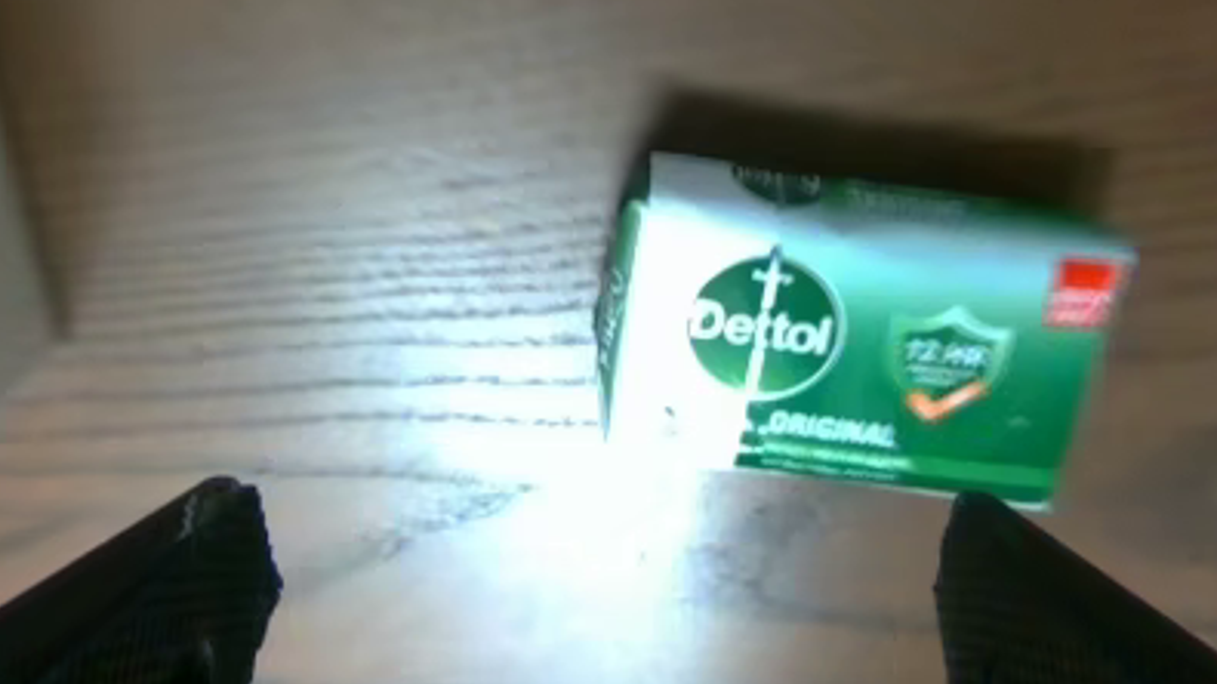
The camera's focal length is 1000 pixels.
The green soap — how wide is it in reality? 2.2 in
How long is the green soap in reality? 3.5 in
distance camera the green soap 7.0 in
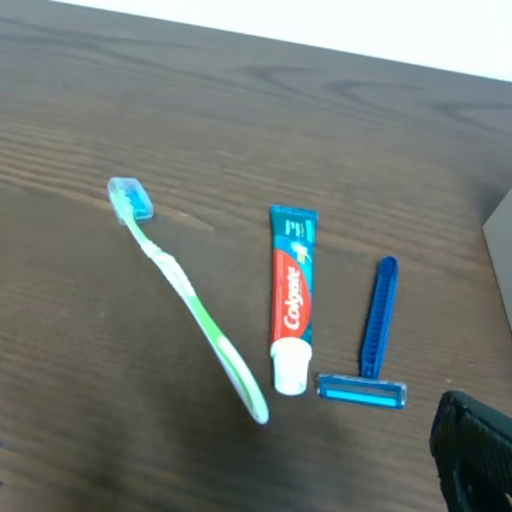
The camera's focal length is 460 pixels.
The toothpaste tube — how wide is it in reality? 0.8 in
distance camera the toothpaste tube 12.7 in
